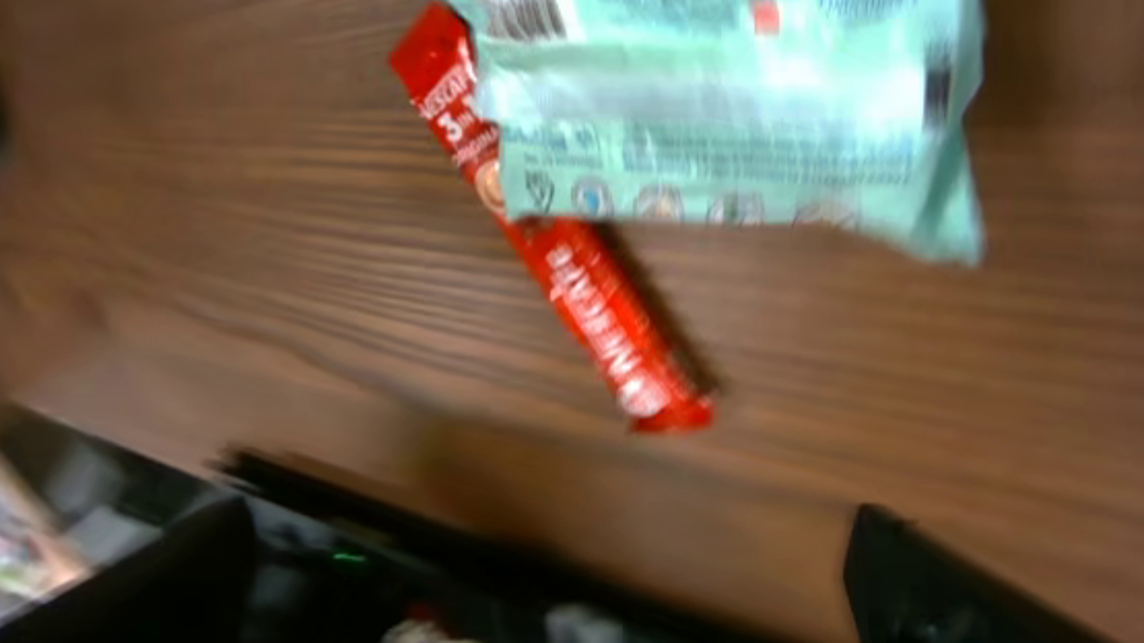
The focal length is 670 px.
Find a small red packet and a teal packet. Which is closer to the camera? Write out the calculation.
Small red packet: pixel (559, 246), depth: about 21.1 cm
Teal packet: pixel (732, 60), depth: about 13.3 cm
Compare the depths: 13.3 < 21.1
Closer to the camera: teal packet
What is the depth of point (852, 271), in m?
0.18
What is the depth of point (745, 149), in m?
0.14
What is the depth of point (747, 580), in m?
0.27
